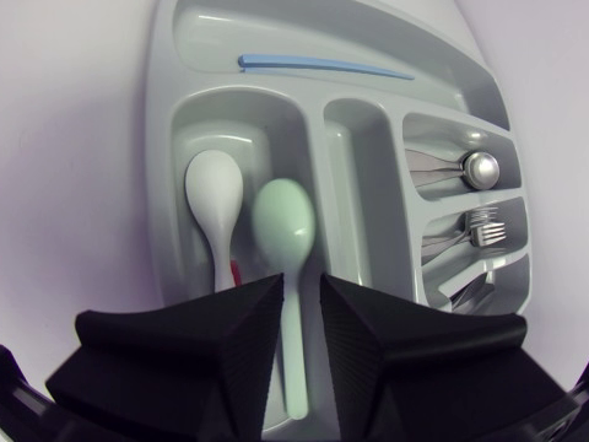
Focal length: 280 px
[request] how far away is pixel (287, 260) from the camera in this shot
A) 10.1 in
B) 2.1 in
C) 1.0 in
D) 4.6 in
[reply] D
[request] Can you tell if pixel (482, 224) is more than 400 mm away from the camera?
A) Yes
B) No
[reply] B
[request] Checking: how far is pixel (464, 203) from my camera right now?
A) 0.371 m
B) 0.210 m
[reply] B
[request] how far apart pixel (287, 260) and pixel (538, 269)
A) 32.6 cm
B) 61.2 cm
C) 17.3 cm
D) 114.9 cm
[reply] B
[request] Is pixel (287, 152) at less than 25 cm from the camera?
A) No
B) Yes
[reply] B
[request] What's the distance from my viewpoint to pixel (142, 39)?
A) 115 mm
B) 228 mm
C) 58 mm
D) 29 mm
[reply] A
